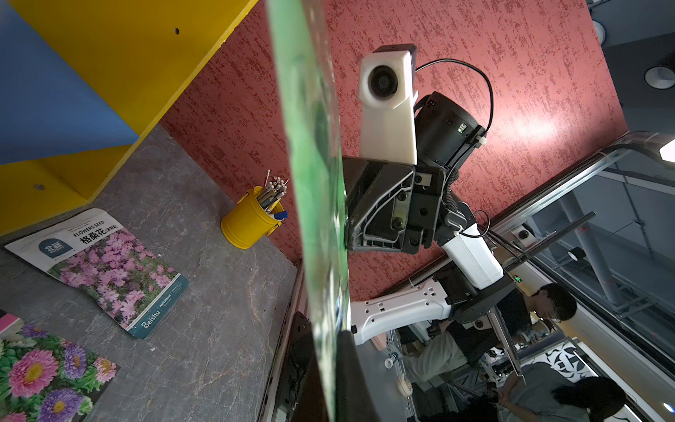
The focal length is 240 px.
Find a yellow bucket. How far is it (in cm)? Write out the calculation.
Position in the image: (247, 223)
Opposite edges: (237, 203), (260, 238)
Size in the image = √((260 - 237)² + (238 - 203)²) = 42 px
Physical size ≈ 9.0 cm
Depth = focal length × physical size / size in the image = 240 × 9.0 / 42 = 51.4 cm
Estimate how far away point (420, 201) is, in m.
0.197
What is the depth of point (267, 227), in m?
0.542
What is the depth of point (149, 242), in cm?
39.3
